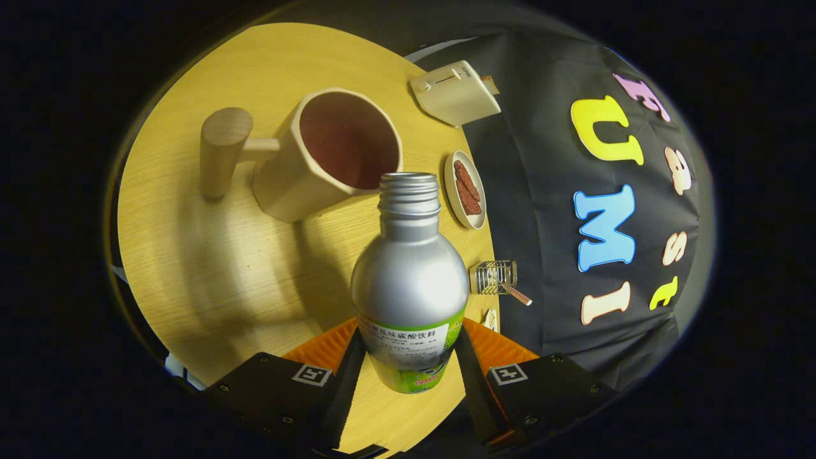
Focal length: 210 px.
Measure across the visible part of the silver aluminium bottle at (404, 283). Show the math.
Actual size ≈ 5.7 cm
Edge pixels: (351, 283), (468, 283)
Size in the image = 468 - 351 = 117 px
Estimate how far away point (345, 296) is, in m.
0.234
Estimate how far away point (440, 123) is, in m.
0.503
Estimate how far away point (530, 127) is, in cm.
56.8
